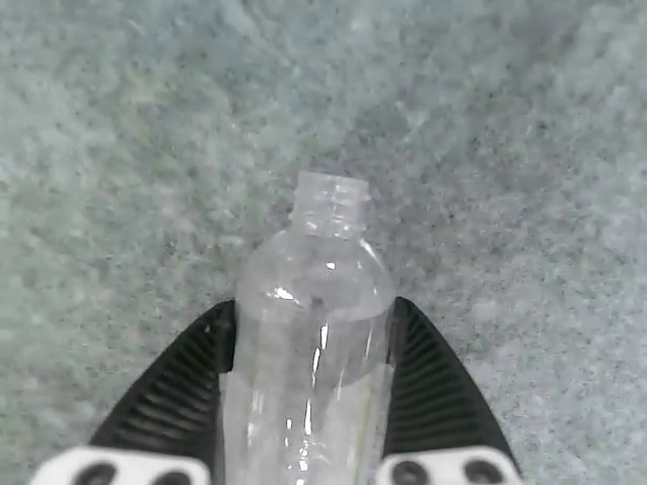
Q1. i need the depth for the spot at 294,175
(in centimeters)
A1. Somewhere near 13.3 cm.

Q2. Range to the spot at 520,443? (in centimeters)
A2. About 17.1 cm from the camera.

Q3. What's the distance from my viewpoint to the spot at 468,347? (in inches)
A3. 6.2 in.

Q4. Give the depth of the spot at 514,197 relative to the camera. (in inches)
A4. Its depth is about 5.6 in.

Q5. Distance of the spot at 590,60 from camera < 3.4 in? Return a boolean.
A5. false

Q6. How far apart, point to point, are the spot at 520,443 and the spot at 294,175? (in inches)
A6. I get 5.1 in.

